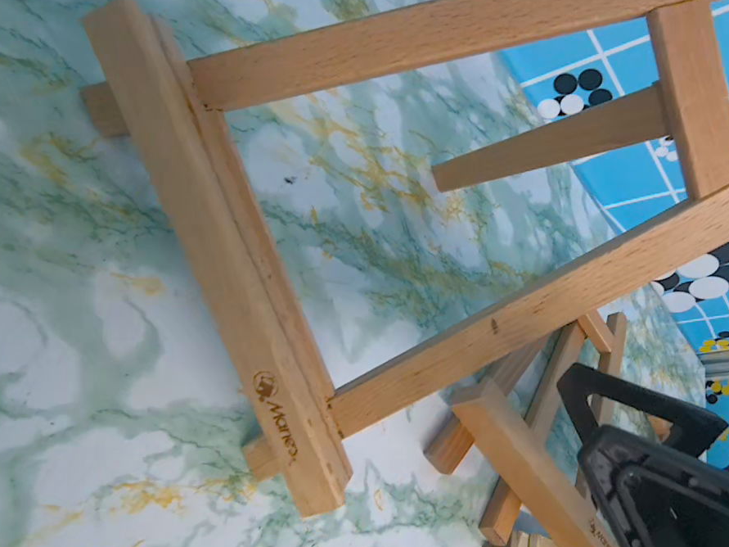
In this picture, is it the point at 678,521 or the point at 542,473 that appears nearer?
the point at 678,521

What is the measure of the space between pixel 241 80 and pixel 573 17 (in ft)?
0.427

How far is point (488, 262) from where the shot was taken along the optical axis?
0.457 m

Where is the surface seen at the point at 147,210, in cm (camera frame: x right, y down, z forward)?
(-9.3, -2.5, 26.8)

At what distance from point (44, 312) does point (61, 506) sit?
0.068m

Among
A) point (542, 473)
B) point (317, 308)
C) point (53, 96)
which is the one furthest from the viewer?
point (542, 473)

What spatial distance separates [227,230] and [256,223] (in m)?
0.022

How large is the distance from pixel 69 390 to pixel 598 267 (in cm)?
21.0

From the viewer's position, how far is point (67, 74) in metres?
0.258

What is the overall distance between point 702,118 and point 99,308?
0.245 metres

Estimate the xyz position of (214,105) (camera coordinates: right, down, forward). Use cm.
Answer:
(-5.8, -6.3, 24.4)

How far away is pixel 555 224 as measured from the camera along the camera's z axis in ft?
1.838

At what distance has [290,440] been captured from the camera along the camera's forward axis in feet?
0.758

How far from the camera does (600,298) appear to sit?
0.207 m

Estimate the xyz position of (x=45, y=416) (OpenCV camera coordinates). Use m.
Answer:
(-0.115, 0.051, 0.225)

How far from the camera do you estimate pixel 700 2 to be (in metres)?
0.181

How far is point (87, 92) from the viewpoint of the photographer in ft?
0.852

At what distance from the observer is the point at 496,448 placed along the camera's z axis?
35.7cm

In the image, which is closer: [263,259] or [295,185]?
[263,259]

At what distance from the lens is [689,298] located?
2.551 feet

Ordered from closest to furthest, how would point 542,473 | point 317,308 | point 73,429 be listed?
point 73,429
point 317,308
point 542,473

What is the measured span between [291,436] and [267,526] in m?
0.069
